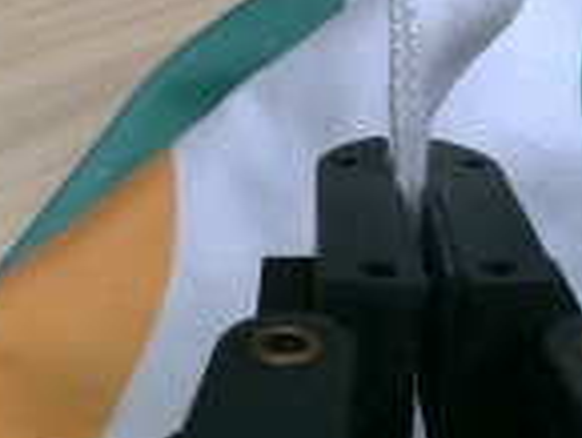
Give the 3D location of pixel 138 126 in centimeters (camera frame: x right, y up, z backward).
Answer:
(-4.1, 2.5, -23.8)

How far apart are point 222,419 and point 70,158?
240 millimetres

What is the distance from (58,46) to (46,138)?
42mm

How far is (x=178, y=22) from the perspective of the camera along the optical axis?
331 millimetres

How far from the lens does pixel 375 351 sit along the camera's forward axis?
84 millimetres

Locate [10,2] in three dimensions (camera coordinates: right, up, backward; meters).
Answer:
(-0.105, 0.082, -0.333)

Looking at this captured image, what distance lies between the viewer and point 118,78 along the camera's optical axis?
0.315m

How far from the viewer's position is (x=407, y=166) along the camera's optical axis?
0.110 metres

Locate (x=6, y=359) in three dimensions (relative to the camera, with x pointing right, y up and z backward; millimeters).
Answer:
(-61, -30, -193)

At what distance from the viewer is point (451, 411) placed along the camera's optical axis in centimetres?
8.6

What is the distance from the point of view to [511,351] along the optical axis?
0.083m

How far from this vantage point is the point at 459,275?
0.084 metres

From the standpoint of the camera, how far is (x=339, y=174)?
11.1 centimetres

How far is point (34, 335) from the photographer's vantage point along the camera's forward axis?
19.3 cm
